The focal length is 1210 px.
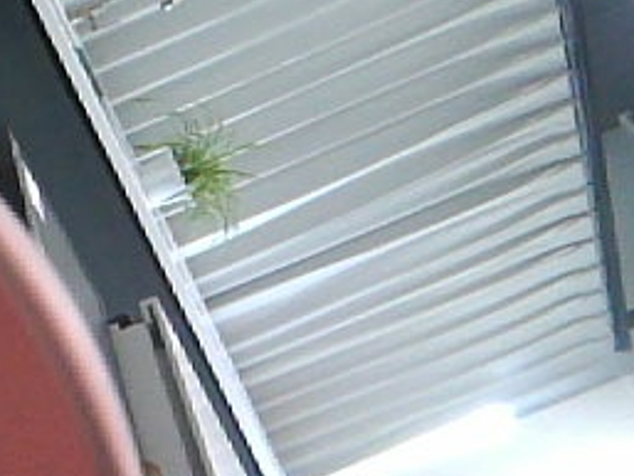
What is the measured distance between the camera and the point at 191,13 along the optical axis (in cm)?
389.5

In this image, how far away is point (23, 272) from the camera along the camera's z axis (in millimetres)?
113

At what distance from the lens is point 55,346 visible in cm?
11.3

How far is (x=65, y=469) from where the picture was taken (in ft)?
0.455

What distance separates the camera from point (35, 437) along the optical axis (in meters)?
0.142

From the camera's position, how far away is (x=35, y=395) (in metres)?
0.140
